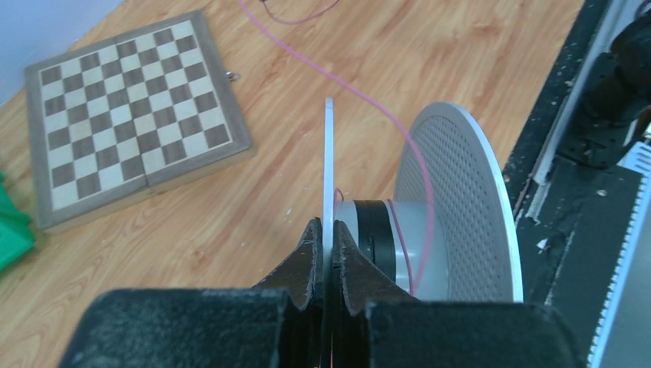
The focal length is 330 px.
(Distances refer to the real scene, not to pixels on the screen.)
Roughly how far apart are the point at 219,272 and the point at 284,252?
3.26 inches

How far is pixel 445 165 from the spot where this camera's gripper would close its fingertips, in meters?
0.068

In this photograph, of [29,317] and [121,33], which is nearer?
[29,317]

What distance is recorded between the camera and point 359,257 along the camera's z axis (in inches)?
3.90

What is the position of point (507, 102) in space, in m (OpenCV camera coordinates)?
(0.257, -0.124, 0.481)

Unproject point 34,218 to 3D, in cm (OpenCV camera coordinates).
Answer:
(-39.7, 4.2, 44.0)

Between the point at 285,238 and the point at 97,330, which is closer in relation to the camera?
the point at 97,330

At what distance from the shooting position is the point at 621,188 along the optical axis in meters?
0.416

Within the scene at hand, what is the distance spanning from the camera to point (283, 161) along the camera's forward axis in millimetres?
459

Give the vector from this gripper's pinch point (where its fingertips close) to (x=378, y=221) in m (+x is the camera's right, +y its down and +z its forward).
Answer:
(0.026, 0.001, 0.026)

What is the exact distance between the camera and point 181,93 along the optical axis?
18.92 inches

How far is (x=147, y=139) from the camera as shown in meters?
0.452

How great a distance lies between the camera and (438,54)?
52.0 centimetres

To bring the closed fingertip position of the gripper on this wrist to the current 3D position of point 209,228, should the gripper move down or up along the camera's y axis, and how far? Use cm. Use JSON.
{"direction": "down", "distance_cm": 3.5}

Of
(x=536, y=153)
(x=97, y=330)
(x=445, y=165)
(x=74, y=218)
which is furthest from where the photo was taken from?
(x=536, y=153)

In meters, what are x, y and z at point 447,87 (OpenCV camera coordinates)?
(0.173, -0.150, 0.496)

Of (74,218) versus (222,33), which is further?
(222,33)

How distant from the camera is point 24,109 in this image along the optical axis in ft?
1.683

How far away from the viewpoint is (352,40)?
0.540 metres

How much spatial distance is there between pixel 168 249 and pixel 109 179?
12.4 centimetres

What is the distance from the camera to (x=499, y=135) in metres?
0.461

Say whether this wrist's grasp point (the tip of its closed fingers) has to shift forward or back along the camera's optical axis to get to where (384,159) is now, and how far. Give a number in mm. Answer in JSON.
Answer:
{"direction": "forward", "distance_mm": 304}

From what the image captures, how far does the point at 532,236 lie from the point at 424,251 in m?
0.308

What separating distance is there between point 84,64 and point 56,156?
163 mm

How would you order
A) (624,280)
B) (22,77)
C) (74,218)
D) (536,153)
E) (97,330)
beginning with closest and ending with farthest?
(97,330), (624,280), (74,218), (536,153), (22,77)

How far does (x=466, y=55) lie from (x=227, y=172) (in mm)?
405

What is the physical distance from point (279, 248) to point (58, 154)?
1.096 feet
